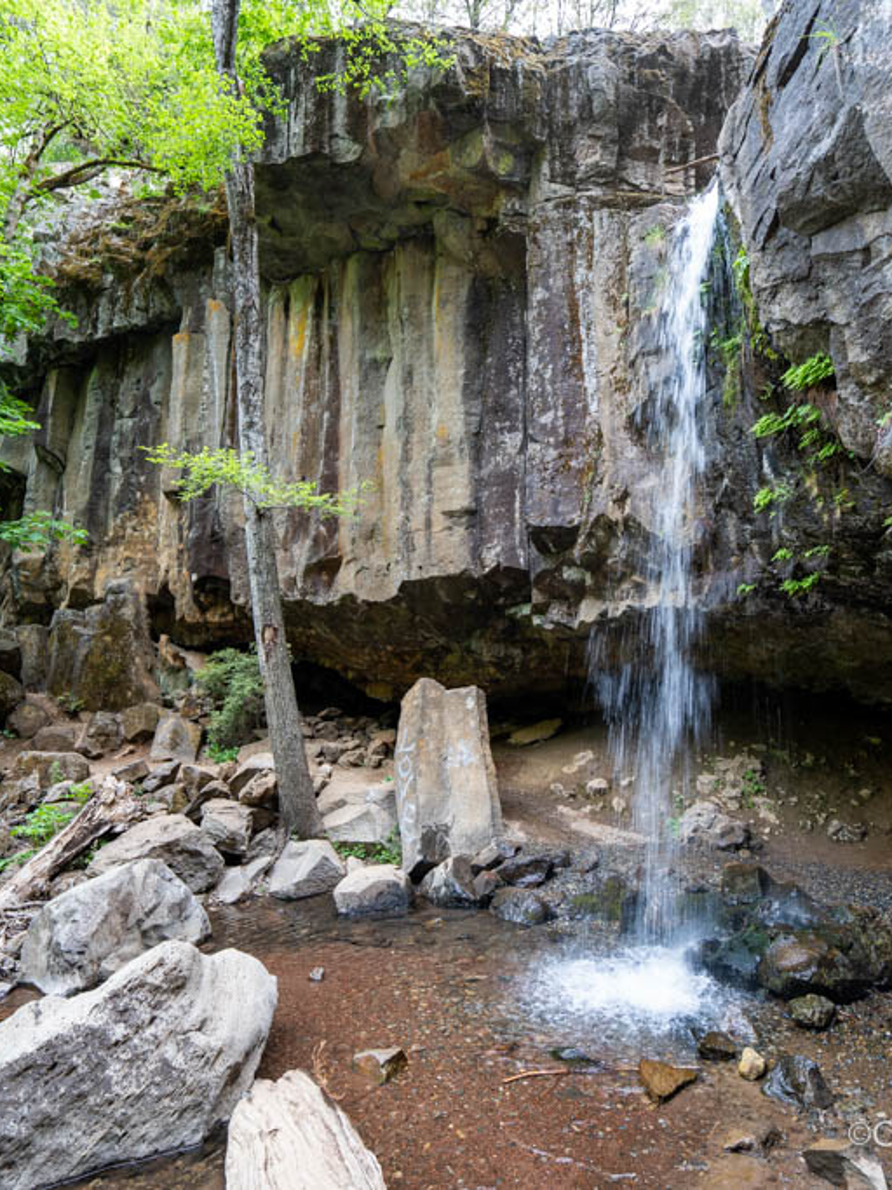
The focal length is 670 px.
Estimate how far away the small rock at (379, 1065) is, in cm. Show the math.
Edge pixels: (353, 1063), (406, 1063)
Real size: about 31.3 cm
Size in pixels = 406 - 353 = 53 px
Distance = focal length * real size / size in pixels = 670 * 31.3 / 53 = 395.7 cm
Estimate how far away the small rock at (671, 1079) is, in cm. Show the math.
Edge pixels: (637, 1075), (699, 1075)
Real size: about 34.3 cm
Size in pixels = 699 - 637 = 62 px
Distance = focal length * real size / size in pixels = 670 * 34.3 / 62 = 370.7 cm
